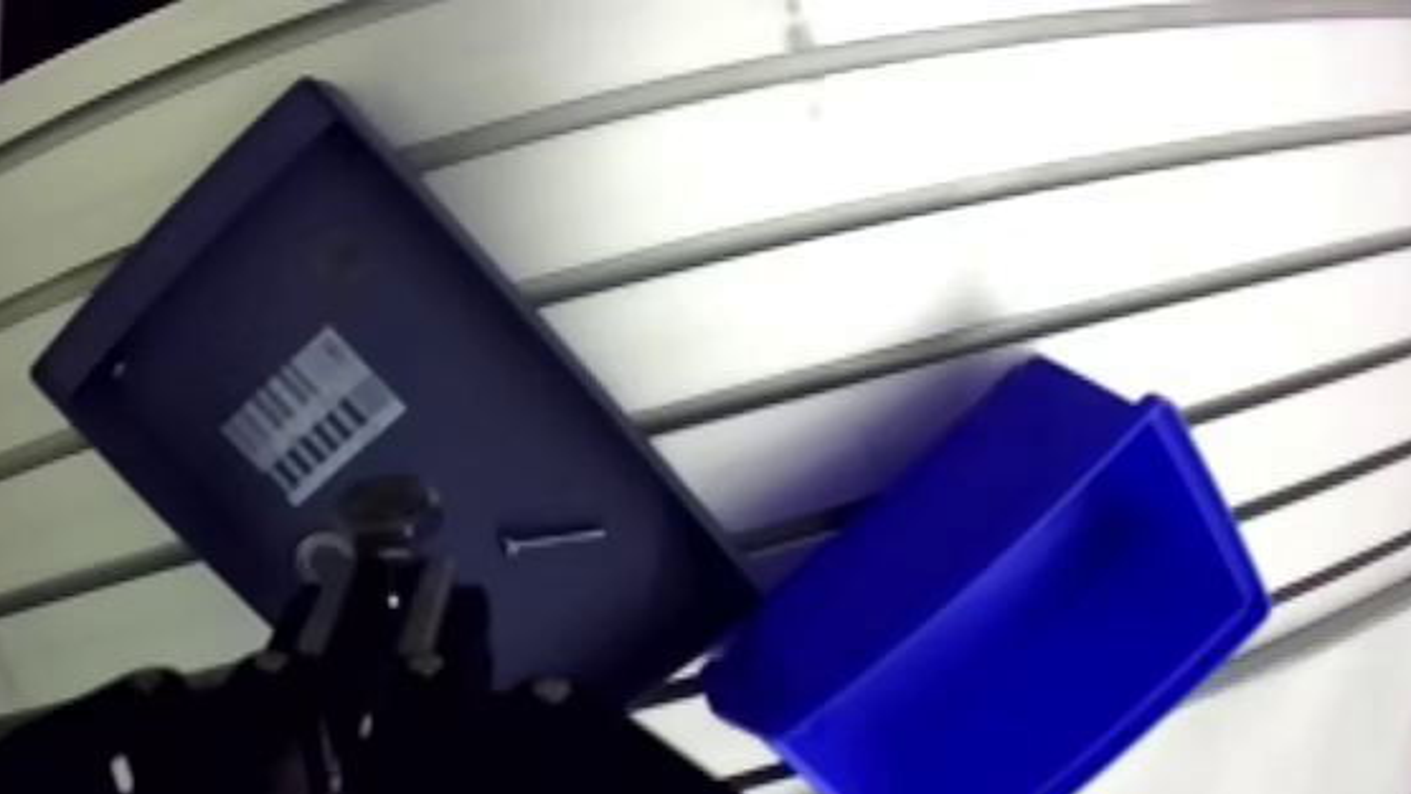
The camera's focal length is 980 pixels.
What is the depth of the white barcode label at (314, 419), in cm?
31.2
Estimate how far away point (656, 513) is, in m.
0.315
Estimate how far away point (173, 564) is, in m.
0.326
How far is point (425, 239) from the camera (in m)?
0.280
